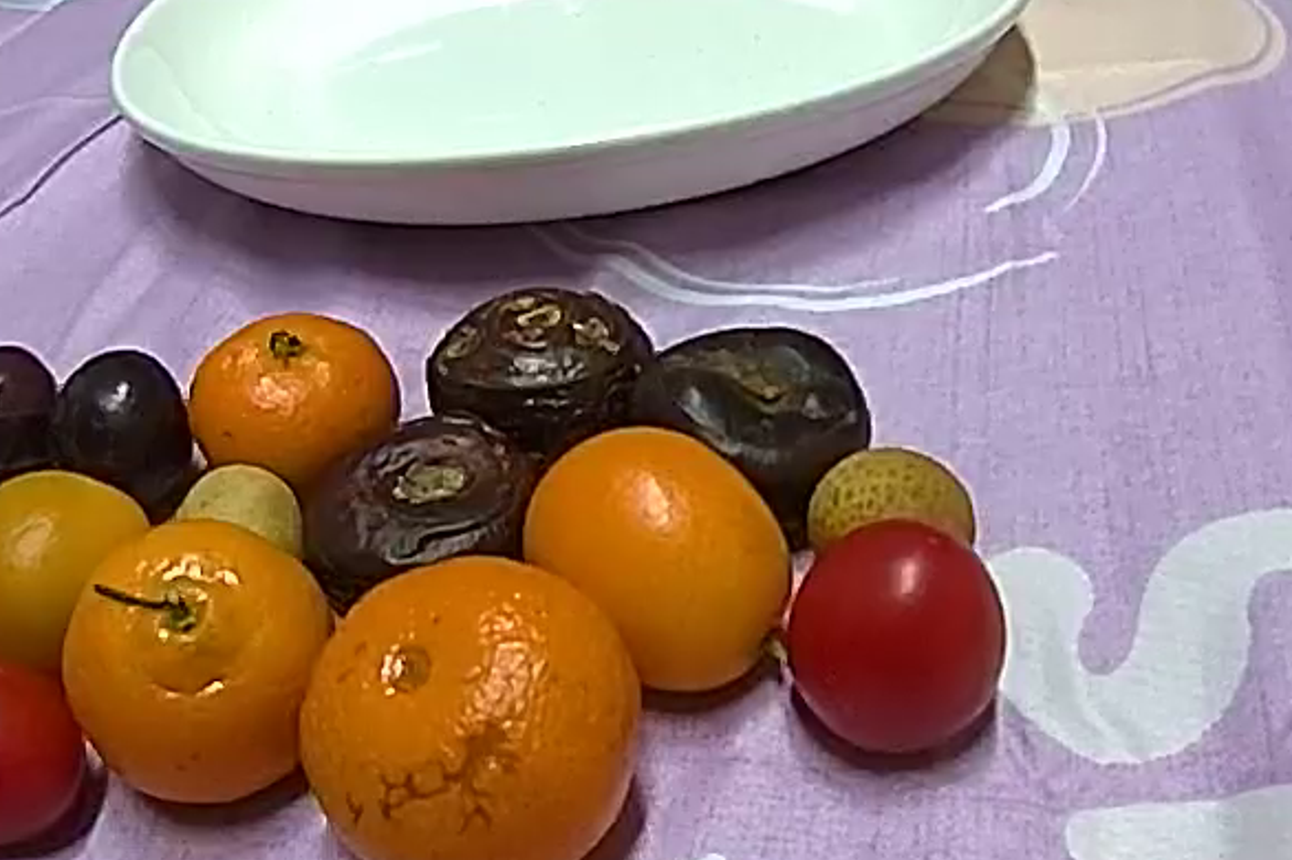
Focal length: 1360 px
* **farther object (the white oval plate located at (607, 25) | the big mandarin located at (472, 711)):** The white oval plate.
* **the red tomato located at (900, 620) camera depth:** 17.4 cm.
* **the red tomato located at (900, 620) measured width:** 2.9 cm.
